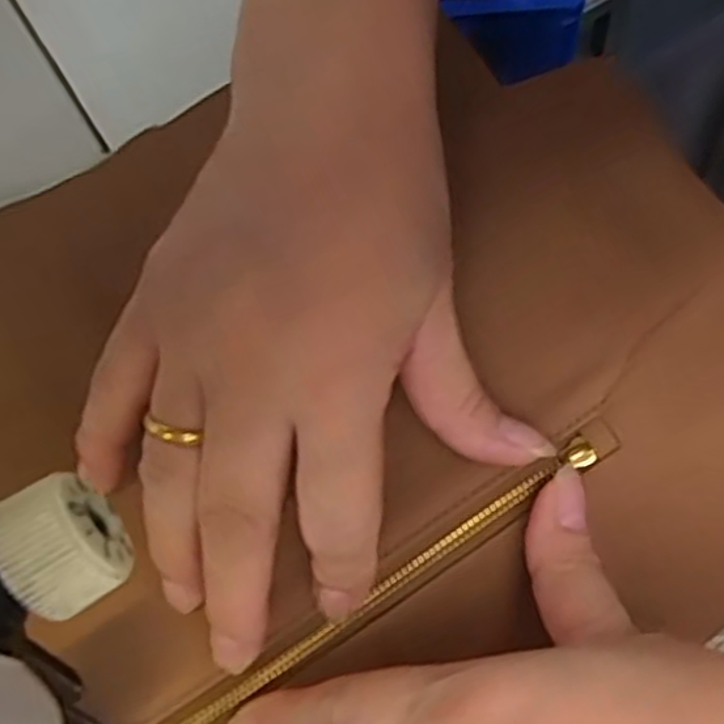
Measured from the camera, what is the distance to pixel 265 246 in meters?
0.207

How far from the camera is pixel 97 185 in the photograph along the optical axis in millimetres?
291

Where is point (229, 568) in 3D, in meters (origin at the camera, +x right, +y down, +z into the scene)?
(-0.033, 0.054, 0.219)

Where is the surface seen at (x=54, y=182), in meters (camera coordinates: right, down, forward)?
(-0.100, -0.060, 0.294)

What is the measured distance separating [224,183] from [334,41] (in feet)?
0.161

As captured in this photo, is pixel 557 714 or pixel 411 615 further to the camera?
pixel 411 615

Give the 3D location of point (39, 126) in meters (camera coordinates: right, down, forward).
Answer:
(-0.107, -0.080, 0.301)

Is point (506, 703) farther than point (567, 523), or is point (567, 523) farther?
point (567, 523)

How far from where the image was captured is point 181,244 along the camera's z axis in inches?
8.73

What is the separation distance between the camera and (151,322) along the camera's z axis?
0.221m

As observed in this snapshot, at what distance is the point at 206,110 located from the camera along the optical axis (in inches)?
11.53

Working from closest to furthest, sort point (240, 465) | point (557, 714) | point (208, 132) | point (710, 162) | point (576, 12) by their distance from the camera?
point (557, 714)
point (240, 465)
point (208, 132)
point (710, 162)
point (576, 12)

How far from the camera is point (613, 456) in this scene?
0.237m

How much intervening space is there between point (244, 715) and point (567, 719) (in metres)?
0.104

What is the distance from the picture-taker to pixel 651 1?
1306 millimetres

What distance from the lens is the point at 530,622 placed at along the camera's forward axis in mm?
233

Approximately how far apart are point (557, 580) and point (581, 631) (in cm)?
1.6

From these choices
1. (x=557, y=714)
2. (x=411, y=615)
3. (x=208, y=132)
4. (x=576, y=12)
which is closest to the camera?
(x=557, y=714)

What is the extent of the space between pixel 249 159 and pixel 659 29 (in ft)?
4.520

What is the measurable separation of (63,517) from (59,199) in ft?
0.616

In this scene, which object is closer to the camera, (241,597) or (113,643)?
(241,597)

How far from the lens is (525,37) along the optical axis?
0.774 meters

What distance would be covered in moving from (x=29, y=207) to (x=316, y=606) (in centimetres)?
16.1
